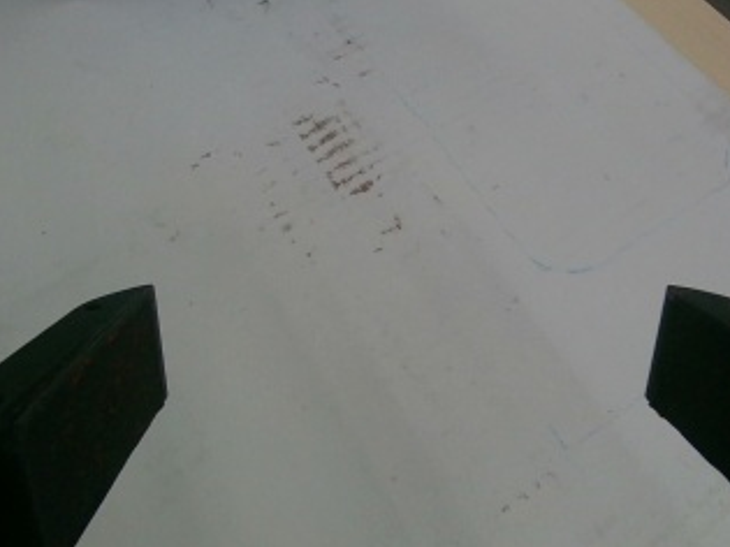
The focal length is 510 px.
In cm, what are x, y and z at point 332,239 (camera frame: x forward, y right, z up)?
(30.6, -2.0, 2.0)

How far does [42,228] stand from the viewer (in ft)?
0.99

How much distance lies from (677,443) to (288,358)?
21.3cm

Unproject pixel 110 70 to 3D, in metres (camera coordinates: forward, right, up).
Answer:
(0.351, -0.180, 0.143)

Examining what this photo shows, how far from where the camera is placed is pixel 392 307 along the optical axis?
0.955ft

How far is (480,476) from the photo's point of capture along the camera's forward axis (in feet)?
0.85

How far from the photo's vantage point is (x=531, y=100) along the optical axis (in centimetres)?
35.4

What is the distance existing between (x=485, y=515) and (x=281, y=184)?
22.1cm

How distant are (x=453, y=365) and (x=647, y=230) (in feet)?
0.51

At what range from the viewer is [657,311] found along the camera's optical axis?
0.973 feet

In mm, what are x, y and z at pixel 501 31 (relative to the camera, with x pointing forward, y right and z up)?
(378, 102, 182)

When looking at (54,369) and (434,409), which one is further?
(434,409)

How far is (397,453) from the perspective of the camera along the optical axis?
260mm

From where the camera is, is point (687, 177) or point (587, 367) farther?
point (687, 177)

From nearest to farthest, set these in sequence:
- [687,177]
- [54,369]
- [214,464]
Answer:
[54,369], [214,464], [687,177]

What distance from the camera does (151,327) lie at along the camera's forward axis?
0.09 metres

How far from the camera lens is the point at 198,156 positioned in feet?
1.07

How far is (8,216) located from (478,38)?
0.34m

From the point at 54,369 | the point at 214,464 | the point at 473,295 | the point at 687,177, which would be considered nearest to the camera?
the point at 54,369

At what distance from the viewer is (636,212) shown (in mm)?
322

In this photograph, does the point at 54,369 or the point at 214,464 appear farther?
the point at 214,464

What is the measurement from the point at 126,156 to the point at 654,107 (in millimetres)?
363

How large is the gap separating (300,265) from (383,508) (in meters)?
0.14
